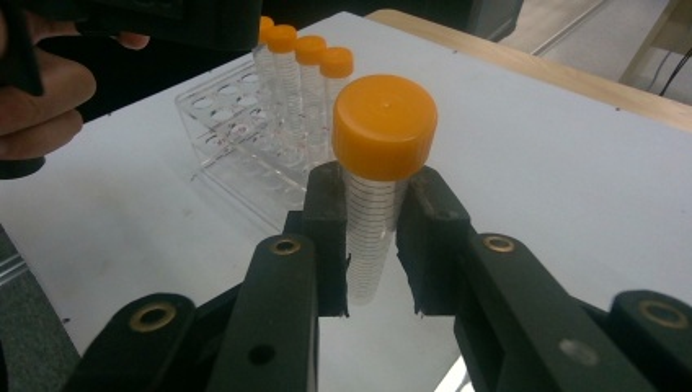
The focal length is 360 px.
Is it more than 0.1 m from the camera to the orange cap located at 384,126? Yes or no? No
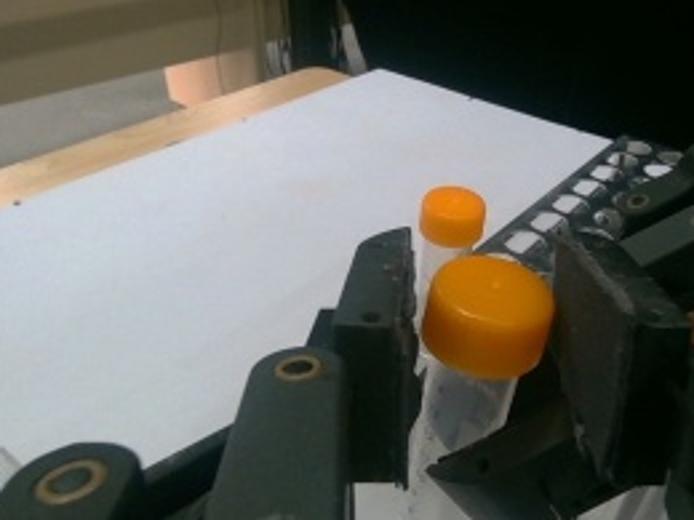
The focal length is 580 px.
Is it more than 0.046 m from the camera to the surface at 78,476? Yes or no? Yes
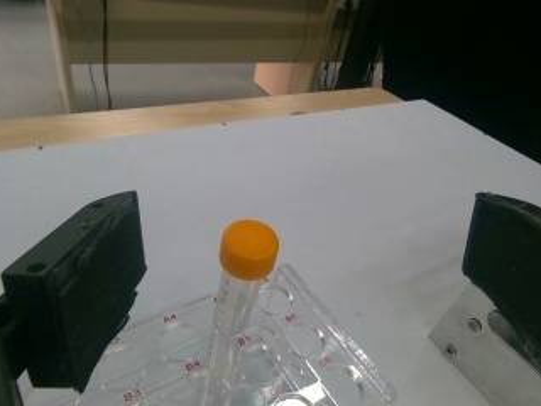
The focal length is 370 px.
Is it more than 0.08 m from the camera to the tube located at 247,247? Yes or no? Yes
